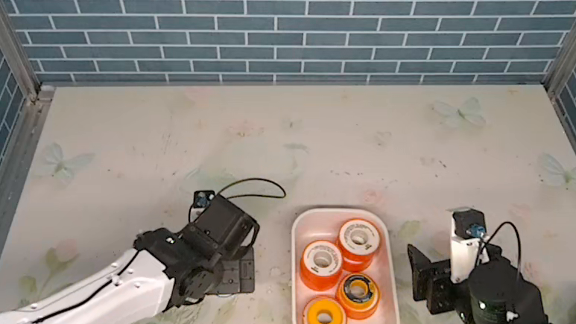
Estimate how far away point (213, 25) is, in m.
1.151
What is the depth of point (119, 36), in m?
1.168
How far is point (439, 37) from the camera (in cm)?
117.4
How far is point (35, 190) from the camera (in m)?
1.070
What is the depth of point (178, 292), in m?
0.602
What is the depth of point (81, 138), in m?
1.148
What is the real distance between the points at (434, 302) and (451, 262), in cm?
6.3
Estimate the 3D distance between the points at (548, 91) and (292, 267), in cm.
76.9
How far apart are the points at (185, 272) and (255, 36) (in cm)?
68.1
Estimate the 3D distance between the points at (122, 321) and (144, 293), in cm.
3.4
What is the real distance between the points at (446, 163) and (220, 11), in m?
0.555
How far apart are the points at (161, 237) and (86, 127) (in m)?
0.614
